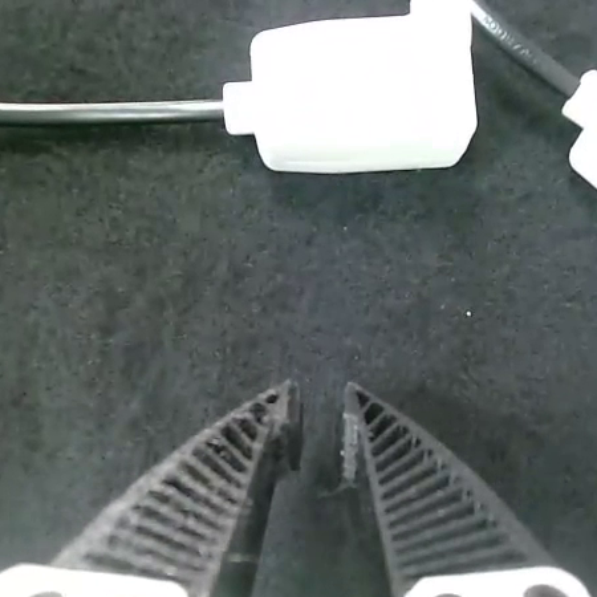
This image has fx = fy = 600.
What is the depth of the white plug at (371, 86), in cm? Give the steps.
Physical size ≈ 5.7 cm
Edges: (222, 95), (473, 81)
Size in the image = √((473 − 222)² + (95 − 81)²) = 251 px
Distance from the camera = focal length × physical size ÷ size in the image = 600 × 5.7 ÷ 251 = 13.6 cm
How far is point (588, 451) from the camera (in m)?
0.138
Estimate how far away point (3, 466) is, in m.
0.136
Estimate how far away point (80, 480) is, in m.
0.136
